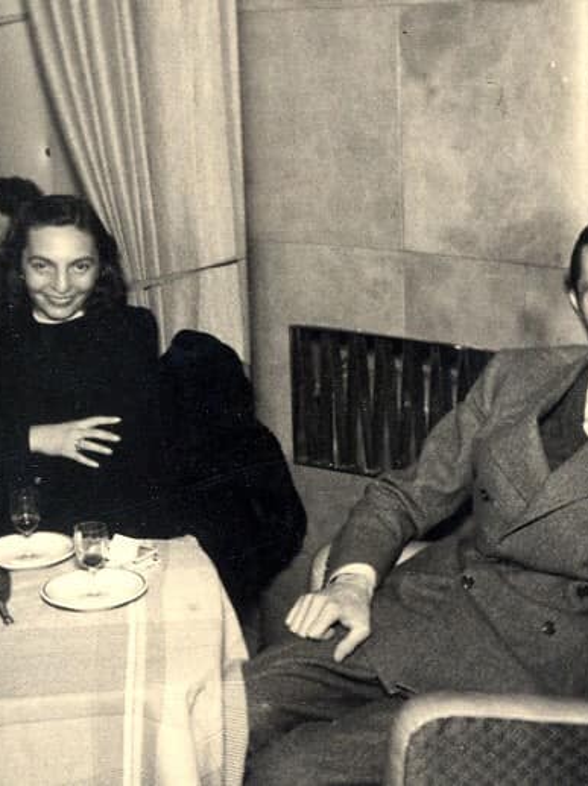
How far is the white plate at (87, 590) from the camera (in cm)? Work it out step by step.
Opposite edges: (40, 593), (147, 586)
Actual span: about 20.0 cm
Span in the image = sqrt((147 - 40)^2 + (593 - 586)^2) = 107 px
Focal length: about 1160 px
Distance from the camera = focal length * actual span / span in the image = 1160 * 20.0 / 107 = 216.8 cm
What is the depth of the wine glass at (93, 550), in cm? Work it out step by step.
Opposite edges: (94, 521), (94, 574)
Actual span: about 9.8 cm
Span in the image = 574 - 521 = 53 px
Distance from the camera = focal length * actual span / span in the image = 1160 * 9.8 / 53 = 214.5 cm
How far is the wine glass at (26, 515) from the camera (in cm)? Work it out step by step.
Opposite edges: (25, 484), (25, 539)
Actual span: about 11.0 cm
Span in the image = 539 - 484 = 55 px
Distance from the camera = focal length * actual span / span in the image = 1160 * 11.0 / 55 = 232.0 cm
